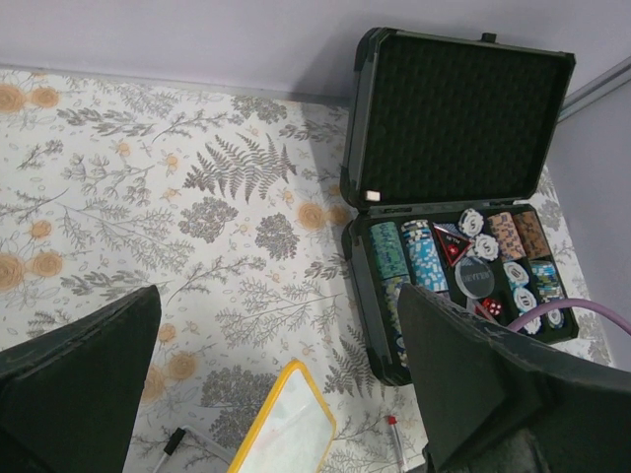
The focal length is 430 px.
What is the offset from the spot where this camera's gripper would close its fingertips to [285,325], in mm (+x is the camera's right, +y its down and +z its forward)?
(-24, 87, 361)

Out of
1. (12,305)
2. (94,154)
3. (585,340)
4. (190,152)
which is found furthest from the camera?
(585,340)

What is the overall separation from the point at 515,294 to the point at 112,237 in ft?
1.738

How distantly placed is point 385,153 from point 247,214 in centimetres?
19.0

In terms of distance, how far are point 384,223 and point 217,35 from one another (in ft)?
0.989

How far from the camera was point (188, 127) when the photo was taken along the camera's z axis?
0.539 m

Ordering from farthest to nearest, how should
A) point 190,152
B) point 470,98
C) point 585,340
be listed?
point 585,340 > point 470,98 > point 190,152

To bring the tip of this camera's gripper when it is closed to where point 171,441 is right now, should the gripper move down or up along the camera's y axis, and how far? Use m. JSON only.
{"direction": "down", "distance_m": 0.187}

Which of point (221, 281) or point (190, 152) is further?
point (190, 152)

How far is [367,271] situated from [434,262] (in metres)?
0.089

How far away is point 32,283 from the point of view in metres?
0.409

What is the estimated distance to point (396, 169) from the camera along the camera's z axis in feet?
1.841

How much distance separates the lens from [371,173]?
54.4 cm

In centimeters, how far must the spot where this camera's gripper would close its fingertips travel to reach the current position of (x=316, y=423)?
29.4

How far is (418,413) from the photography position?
54.6 centimetres

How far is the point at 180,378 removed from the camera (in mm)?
441

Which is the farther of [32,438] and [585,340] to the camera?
[585,340]

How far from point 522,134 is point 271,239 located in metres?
0.393

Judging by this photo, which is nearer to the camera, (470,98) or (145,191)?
(145,191)

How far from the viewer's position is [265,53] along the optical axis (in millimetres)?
542

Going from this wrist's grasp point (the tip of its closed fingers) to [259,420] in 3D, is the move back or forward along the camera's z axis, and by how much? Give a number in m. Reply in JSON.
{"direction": "forward", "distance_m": 0.135}

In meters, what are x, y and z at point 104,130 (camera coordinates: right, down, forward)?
(-0.254, -0.127, 0.491)

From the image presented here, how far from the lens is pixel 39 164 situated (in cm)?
44.8

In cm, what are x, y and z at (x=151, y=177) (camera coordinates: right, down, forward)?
(-19.8, -7.0, 49.7)

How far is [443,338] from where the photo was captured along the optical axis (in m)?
0.110

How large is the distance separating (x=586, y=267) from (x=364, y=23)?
63.7 centimetres

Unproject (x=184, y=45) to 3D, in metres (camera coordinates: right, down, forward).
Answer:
(-0.158, -0.230, 0.502)
